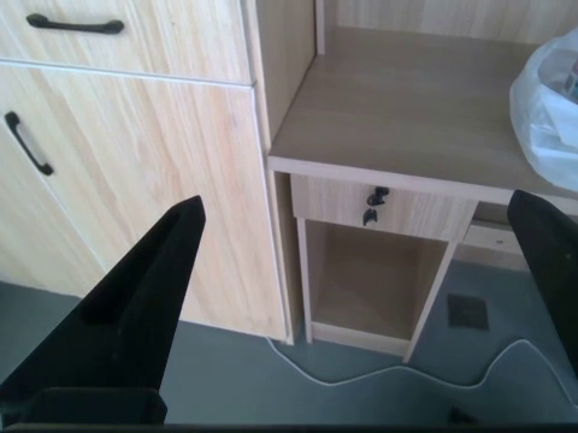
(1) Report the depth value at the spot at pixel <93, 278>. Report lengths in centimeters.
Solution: 90.5 cm.
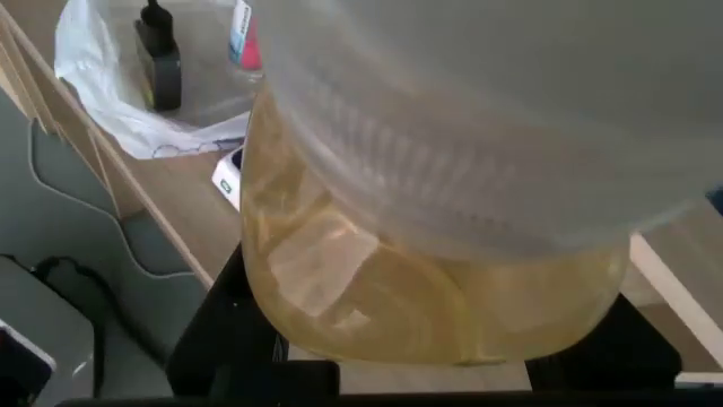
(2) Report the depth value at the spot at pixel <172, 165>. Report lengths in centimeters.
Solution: 48.2 cm.
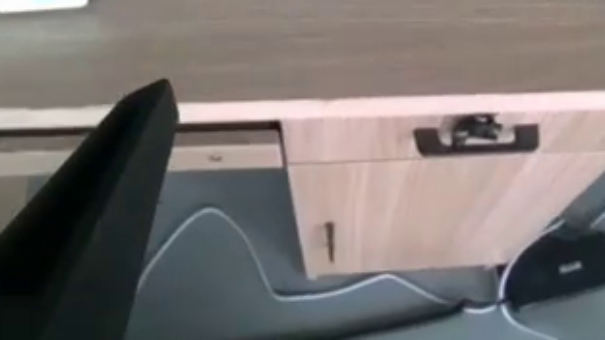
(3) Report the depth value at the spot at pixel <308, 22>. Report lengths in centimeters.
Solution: 47.7 cm.
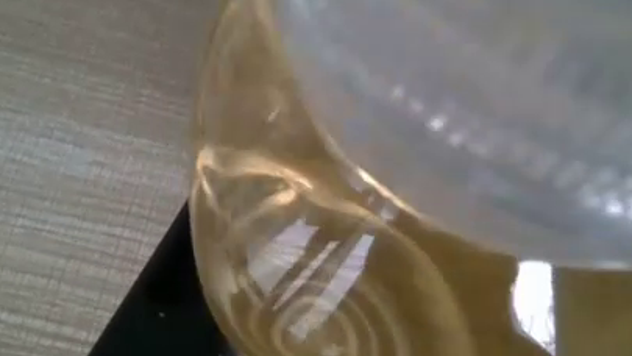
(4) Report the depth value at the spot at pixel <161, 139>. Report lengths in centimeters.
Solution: 20.5 cm.
